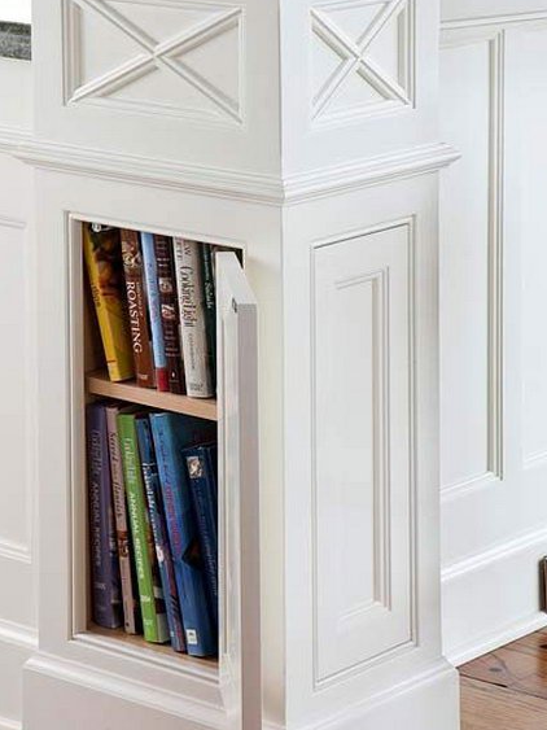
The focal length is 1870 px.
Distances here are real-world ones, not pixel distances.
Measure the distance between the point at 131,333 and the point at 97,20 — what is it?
1.25 feet

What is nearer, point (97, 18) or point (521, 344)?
point (97, 18)

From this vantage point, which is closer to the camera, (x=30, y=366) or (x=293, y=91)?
(x=293, y=91)

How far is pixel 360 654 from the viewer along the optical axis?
223 centimetres

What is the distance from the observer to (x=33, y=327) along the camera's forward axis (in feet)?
7.70

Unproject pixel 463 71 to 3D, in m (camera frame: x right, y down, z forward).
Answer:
(0.25, -0.38, 2.46)

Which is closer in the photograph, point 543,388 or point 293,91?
point 293,91

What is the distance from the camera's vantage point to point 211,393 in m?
2.19

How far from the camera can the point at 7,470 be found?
242 centimetres

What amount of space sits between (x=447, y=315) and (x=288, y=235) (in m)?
0.55

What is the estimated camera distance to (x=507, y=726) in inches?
95.9

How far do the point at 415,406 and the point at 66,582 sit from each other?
49cm

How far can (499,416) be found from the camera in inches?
104

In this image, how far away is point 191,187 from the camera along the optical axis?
2.08m

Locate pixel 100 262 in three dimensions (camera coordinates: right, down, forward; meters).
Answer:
(-0.21, -0.12, 2.25)

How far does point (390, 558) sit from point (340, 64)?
23.6 inches

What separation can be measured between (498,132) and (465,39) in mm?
163

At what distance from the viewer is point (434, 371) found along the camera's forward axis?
2261 mm

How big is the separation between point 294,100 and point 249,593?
525 mm

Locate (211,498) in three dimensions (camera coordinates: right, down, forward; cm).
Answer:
(-7, 16, 221)

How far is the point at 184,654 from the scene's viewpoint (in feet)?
7.46
